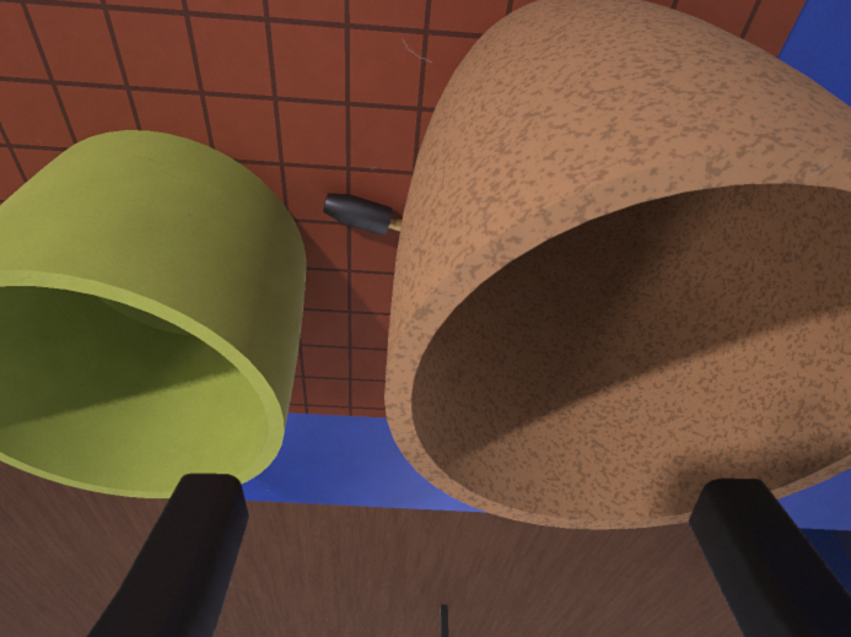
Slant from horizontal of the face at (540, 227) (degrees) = 0
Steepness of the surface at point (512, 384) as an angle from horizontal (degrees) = 86
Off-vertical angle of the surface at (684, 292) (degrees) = 6
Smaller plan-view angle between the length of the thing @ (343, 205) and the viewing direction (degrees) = 69
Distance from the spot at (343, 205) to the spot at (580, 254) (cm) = 7.8
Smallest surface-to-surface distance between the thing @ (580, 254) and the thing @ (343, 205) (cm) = 1.7
